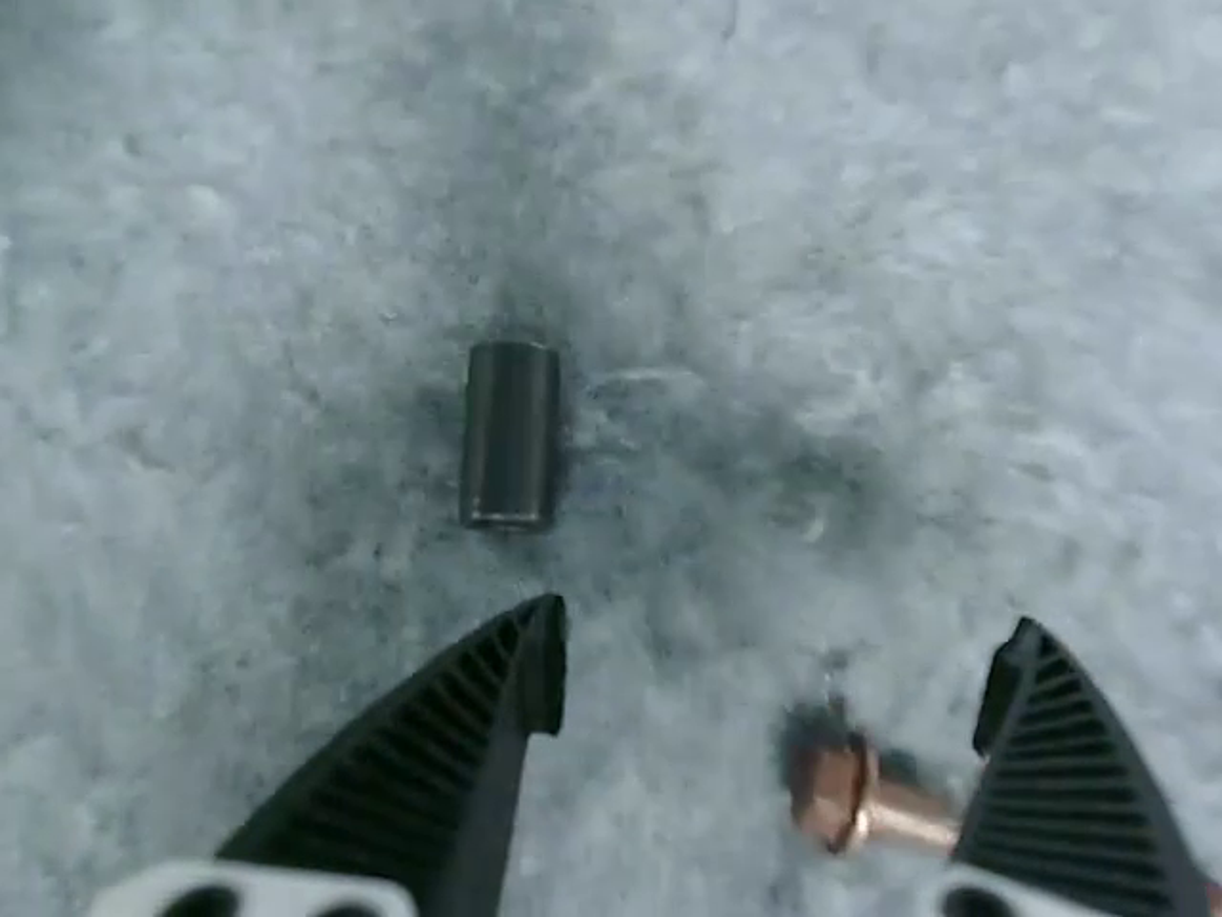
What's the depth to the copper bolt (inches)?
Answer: 5 inches
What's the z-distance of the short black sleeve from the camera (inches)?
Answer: 6 inches
